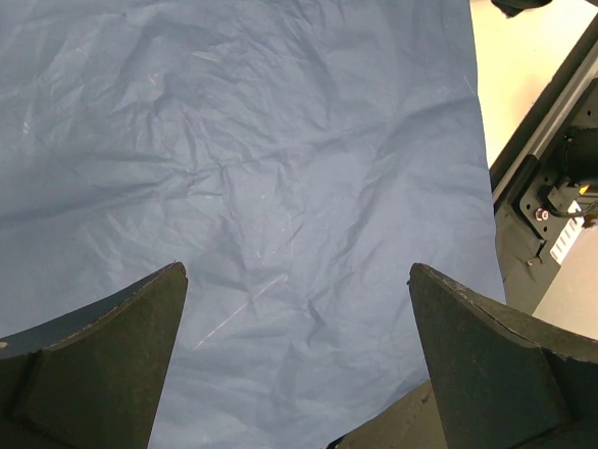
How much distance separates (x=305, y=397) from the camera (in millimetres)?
359

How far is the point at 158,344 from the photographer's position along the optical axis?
12.1cm

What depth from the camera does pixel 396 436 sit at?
406mm

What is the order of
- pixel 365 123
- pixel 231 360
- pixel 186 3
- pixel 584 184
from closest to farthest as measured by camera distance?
pixel 186 3 → pixel 231 360 → pixel 365 123 → pixel 584 184

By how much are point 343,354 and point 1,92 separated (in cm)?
32.7

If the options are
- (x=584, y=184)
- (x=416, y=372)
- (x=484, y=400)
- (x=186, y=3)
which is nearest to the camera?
(x=484, y=400)

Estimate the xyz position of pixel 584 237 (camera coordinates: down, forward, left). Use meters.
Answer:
(0.016, 0.490, -0.355)

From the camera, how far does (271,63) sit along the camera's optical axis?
0.32 m

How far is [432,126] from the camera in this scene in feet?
1.24

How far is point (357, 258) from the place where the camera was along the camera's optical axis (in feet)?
1.19

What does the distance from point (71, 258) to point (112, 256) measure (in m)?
0.03

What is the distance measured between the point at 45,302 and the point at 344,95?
0.912 feet

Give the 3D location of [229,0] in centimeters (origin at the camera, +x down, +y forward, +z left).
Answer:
(-16.8, 29.9, 5.2)

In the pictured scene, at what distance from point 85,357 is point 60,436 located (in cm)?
1.4

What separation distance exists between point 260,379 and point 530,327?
0.953 ft

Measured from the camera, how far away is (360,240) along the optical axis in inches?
14.32

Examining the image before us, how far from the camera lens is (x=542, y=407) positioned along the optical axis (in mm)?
68

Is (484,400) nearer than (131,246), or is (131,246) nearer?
(484,400)

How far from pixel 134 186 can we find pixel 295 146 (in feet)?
0.42

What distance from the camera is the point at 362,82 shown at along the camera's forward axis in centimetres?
34.8

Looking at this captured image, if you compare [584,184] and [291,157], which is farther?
[584,184]

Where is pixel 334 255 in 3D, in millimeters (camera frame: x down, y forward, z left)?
(28, 356, -31)
